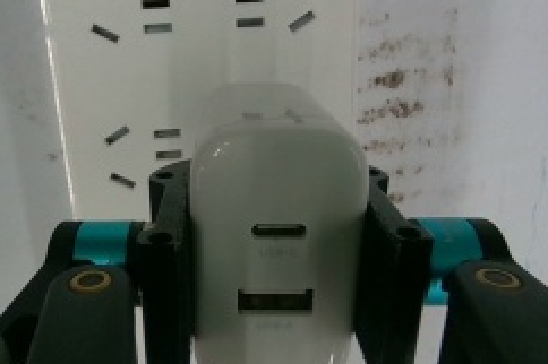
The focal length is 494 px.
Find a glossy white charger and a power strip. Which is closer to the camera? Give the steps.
Glossy white charger: at (279, 254), depth: about 8.5 cm
Power strip: at (197, 42), depth: about 13.5 cm
Depths: 8.5 < 13.5
Closer to the camera: glossy white charger
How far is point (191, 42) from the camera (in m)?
0.135
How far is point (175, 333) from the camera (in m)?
0.082
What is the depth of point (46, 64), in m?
0.162
